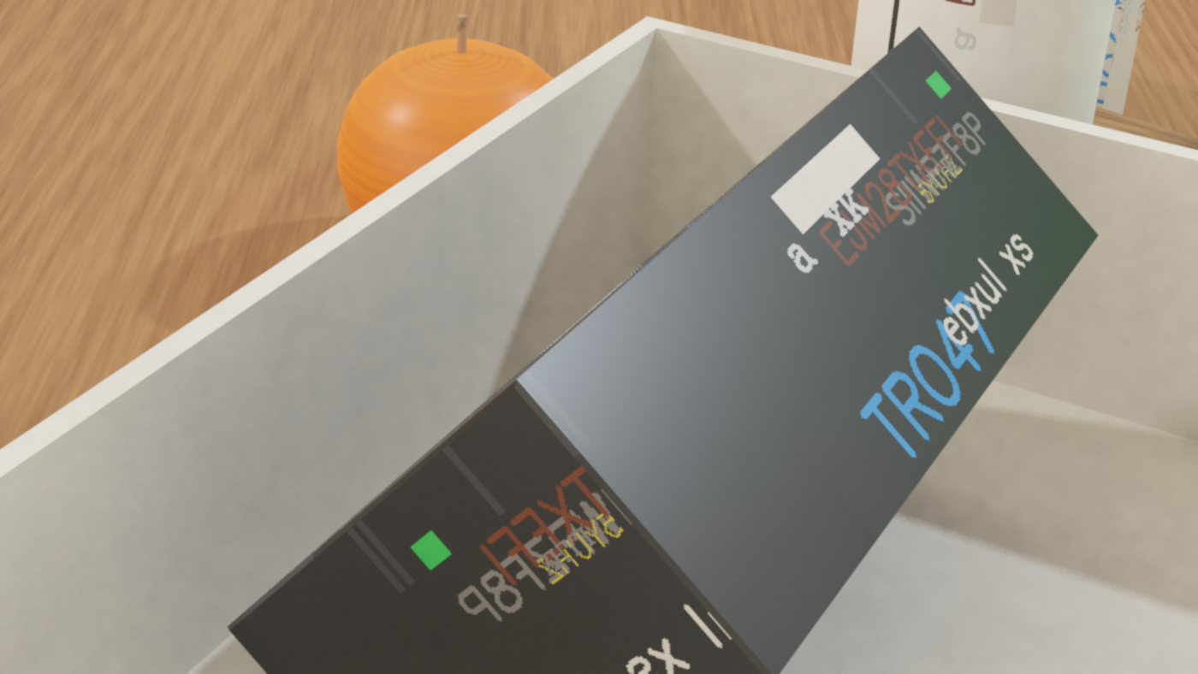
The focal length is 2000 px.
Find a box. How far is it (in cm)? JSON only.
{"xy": [710, 416], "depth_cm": 31.8}
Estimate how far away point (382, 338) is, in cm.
43.1
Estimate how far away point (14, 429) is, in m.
0.475
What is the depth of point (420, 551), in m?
0.320
